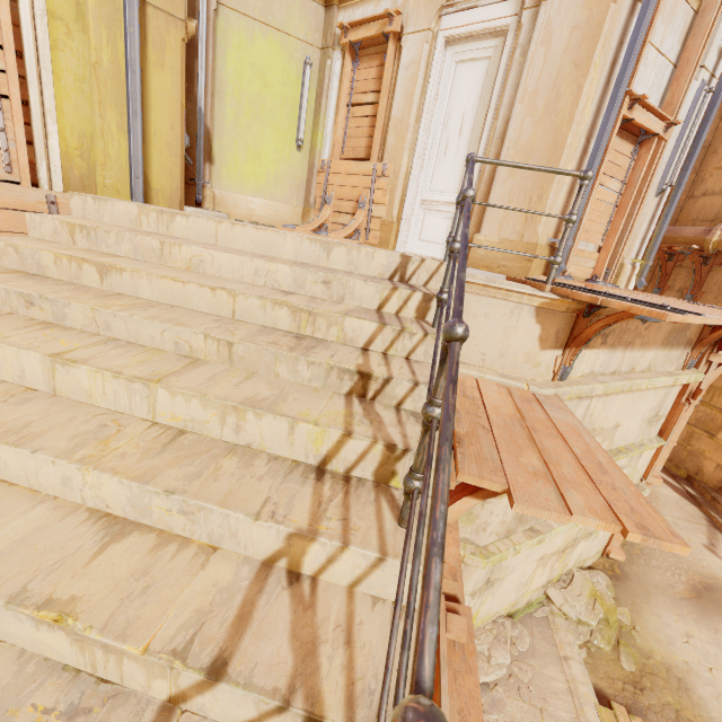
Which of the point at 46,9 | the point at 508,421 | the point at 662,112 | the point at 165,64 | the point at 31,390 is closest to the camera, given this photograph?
the point at 31,390

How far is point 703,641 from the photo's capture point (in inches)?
234

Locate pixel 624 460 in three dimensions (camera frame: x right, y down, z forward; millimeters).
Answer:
(4119, 1561, 5645)

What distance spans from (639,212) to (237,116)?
818 centimetres

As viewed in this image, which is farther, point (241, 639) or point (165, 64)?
point (165, 64)

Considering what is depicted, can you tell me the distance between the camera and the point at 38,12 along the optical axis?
12.1ft

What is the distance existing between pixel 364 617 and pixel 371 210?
753 cm

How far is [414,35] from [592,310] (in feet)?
20.9

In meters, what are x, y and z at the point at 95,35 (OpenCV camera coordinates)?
(-2.85, -3.49, 3.87)

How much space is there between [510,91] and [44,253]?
662 cm

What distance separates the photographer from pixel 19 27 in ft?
12.1

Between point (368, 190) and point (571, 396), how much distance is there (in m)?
5.88

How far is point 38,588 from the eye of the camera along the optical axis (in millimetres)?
1389

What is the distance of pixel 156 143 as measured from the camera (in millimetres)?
4562

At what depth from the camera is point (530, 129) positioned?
18.2ft

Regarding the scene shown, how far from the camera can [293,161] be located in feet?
27.7

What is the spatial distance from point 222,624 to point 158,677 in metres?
0.24

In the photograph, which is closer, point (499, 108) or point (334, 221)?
point (499, 108)

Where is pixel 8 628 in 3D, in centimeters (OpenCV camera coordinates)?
(-133, 101, 136)

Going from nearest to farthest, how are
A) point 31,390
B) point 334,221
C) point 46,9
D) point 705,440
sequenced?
point 31,390 → point 46,9 → point 334,221 → point 705,440

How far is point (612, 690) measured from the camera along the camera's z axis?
515cm

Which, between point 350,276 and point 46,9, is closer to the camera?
point 350,276

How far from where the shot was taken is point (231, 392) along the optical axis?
2139 mm
